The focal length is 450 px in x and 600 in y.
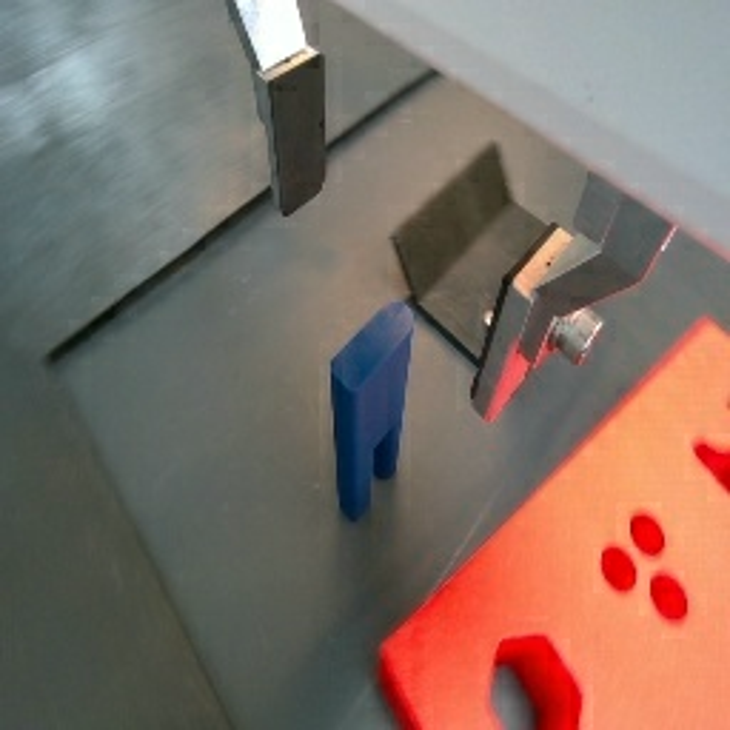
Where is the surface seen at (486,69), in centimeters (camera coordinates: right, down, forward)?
(2.1, -3.7, 7.3)

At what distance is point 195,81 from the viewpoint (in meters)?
0.336

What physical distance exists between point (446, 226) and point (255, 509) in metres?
0.196

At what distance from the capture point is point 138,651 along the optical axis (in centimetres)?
19.6

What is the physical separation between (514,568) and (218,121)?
1.027 feet

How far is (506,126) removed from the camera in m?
0.422

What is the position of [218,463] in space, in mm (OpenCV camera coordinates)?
(-83, 43, 266)

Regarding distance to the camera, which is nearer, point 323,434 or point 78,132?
point 323,434

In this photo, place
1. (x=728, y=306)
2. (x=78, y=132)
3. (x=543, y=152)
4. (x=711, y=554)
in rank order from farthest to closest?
(x=543, y=152), (x=728, y=306), (x=78, y=132), (x=711, y=554)

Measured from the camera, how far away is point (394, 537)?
0.246 metres

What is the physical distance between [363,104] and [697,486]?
33.9 cm

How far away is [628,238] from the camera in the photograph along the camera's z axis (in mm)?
83

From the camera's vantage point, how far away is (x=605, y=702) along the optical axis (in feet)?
0.544

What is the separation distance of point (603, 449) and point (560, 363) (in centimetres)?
9.2

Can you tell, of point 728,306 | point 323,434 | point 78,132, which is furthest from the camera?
point 728,306

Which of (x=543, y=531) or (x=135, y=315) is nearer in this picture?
(x=543, y=531)

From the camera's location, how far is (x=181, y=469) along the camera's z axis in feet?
0.867

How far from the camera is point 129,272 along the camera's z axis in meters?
0.315

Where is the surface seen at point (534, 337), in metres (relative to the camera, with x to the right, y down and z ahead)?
(0.042, -0.005, 0.106)

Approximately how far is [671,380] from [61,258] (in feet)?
1.219

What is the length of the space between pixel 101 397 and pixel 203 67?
0.658ft

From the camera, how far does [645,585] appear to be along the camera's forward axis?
0.605 feet

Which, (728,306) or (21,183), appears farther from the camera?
(728,306)
